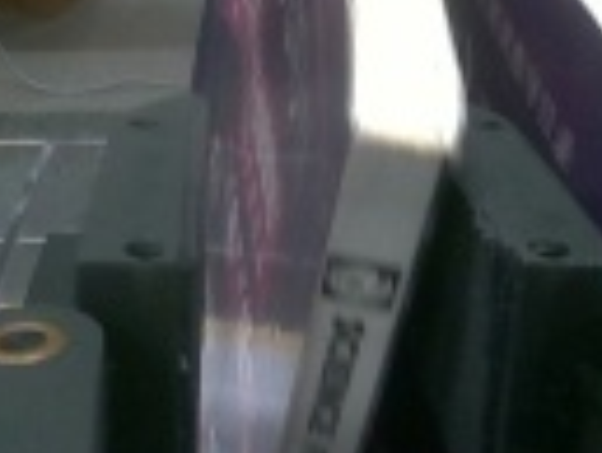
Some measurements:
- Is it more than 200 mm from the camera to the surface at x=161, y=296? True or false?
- False.
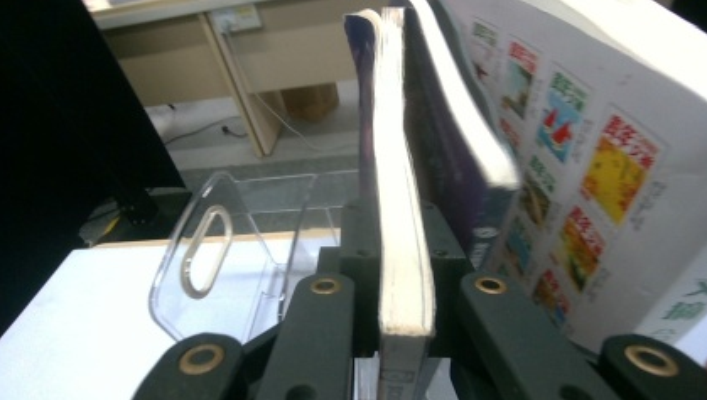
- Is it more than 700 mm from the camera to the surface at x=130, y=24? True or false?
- True.
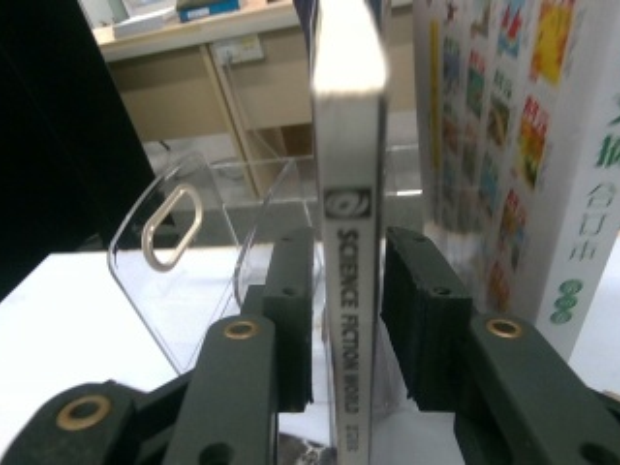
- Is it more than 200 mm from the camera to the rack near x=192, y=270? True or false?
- True.
